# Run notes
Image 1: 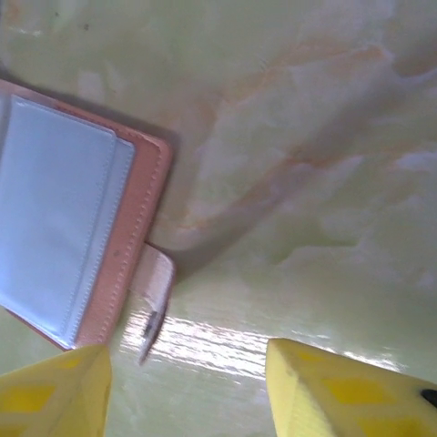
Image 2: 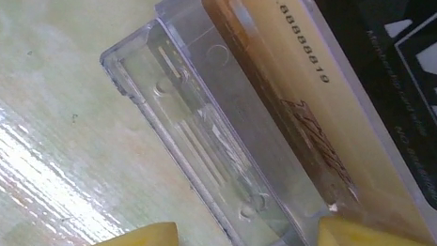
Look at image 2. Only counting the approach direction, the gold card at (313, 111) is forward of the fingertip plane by 0.8 centimeters.
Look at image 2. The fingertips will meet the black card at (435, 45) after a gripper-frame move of 3.4 centimeters to the right, 5.2 centimeters up and 0.5 centimeters back.
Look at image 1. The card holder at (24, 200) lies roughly 10.9 centimeters from the fingertips.
